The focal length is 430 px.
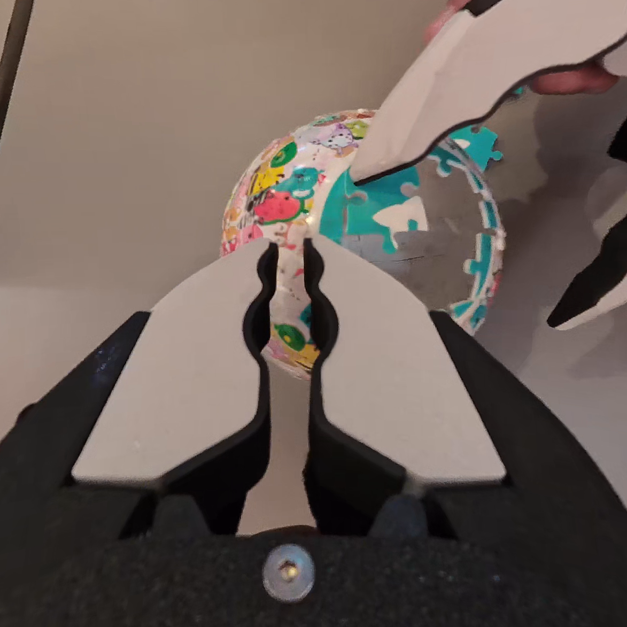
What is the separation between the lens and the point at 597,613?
0.054 meters

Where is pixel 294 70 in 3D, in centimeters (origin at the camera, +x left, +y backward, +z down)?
(1.4, -29.3, -17.6)

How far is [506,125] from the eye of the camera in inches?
10.10

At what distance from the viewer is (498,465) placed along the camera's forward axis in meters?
0.068

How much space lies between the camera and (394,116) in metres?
0.127

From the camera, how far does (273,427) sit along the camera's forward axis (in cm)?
28.9

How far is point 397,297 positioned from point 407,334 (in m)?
0.013

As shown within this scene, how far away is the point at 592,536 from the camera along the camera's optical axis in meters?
0.061

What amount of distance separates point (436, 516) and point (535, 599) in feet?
0.048

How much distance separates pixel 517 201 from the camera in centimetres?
25.5

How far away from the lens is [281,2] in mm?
297

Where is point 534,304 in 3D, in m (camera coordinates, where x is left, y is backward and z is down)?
(-0.125, -0.251, -0.007)

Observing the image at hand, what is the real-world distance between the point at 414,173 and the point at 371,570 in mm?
128

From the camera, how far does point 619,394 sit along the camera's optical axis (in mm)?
240

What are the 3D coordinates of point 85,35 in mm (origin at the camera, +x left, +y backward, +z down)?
(199, -343, -242)
